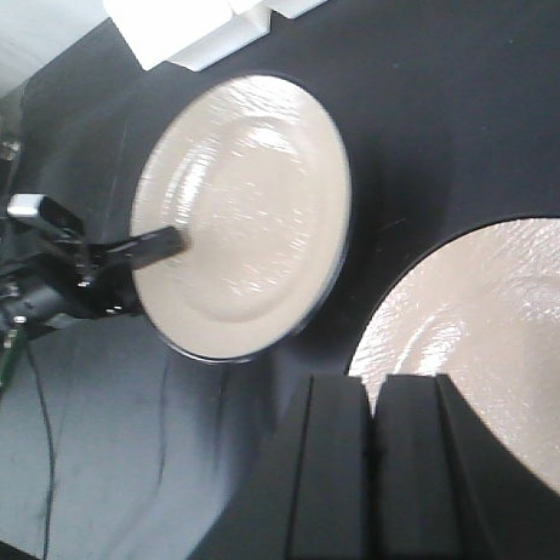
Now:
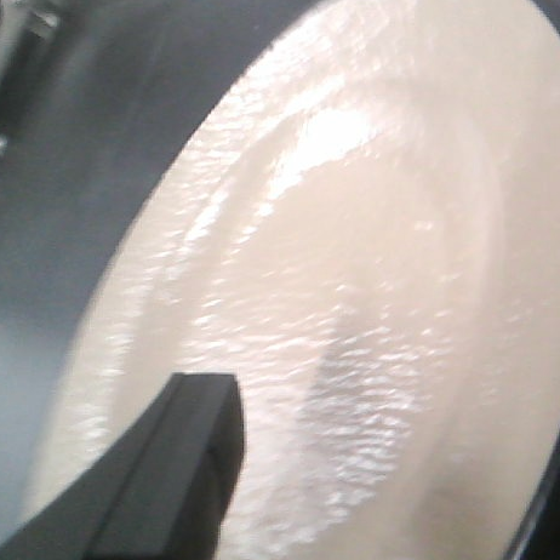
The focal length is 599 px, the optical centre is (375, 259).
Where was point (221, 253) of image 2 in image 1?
[207, 189]
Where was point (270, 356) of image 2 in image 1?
[241, 213]
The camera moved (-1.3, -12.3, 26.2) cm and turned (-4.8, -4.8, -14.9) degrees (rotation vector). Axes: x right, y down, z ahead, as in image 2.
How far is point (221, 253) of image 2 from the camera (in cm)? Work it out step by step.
Same point in image 1: (207, 189)
Lens distortion: small
With the camera's turn undone = (207, 189) rotated by (4.8, 4.8, 14.9) degrees = (287, 105)
Parallax in y = 105 - 253 = -148 px
Pixels from centre = 105 - 259 = -154 px
Depth = (focal length · move down - pixels from centre · move ahead) / parallax = (599 · (-12.3) - (-154) · 26.2) / (-148) = (-7367.7 - (-4034.8)) / (-148) = -3332.9 / (-148) = 22.5 cm
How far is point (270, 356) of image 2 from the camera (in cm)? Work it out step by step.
Same point in image 1: (241, 213)
Lens distortion: small
With the camera's turn undone = (241, 213) rotated by (4.8, 4.8, 14.9) degrees = (314, 137)
Parallax in y = 137 - 356 = -219 px
Pixels from centre = 137 - 259 = -122 px
Depth = (focal length · move down - pixels from centre · move ahead) / parallax = (599 · (-12.3) - (-122) · 26.2) / (-219) = (-7367.7 - (-3196.4)) / (-219) = -4171.3 / (-219) = 19.0 cm
